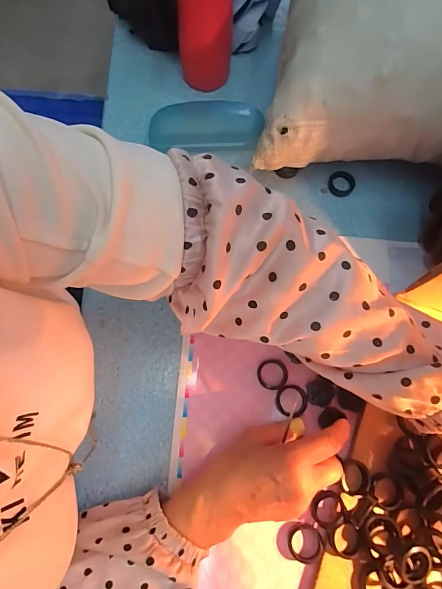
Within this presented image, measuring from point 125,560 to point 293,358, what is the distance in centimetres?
24.3

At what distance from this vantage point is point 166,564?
0.292 metres

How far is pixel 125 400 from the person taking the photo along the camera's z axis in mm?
392

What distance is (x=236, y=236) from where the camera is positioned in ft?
0.711

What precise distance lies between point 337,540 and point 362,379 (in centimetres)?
20.5

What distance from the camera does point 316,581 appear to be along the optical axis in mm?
341

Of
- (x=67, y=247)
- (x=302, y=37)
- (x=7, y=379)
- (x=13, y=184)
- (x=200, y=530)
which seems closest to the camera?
(x=13, y=184)

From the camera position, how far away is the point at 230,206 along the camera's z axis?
21.3cm

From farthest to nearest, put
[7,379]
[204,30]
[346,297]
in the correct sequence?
[204,30]
[346,297]
[7,379]

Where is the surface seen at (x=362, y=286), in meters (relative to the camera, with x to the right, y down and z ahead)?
(0.095, -0.005, 0.240)

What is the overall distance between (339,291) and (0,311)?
0.646ft

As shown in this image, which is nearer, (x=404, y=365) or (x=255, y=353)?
(x=404, y=365)

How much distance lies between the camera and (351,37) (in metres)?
0.348

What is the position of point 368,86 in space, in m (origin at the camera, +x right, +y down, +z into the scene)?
(0.145, -0.205, 0.354)

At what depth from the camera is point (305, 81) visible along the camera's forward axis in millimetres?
374

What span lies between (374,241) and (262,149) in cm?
18.3

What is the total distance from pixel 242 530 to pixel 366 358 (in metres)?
0.240

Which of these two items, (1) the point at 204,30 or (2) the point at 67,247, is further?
(1) the point at 204,30

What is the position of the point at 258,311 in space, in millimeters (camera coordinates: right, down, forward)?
(26, 12, 243)

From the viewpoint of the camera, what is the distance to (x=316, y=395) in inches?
15.46

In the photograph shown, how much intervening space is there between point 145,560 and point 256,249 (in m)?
0.266

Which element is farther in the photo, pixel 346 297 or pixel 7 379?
pixel 346 297

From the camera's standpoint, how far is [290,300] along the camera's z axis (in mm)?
235
